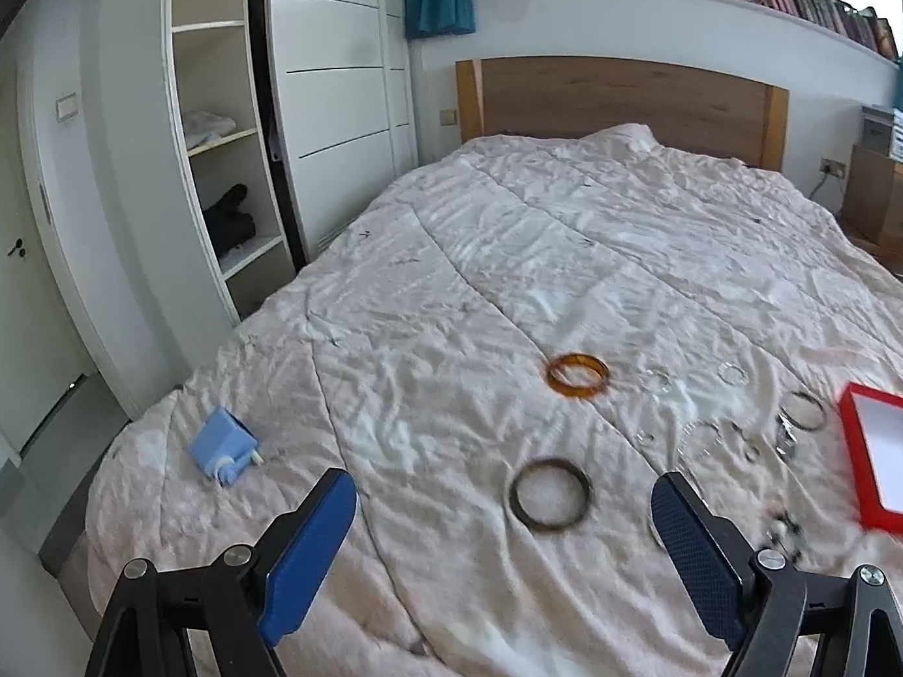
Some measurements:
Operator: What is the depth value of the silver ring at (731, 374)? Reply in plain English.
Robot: Estimated at 462mm.
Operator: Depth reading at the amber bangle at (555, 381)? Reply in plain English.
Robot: Close to 467mm.
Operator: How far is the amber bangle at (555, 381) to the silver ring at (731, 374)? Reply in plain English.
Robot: Looks like 234mm.
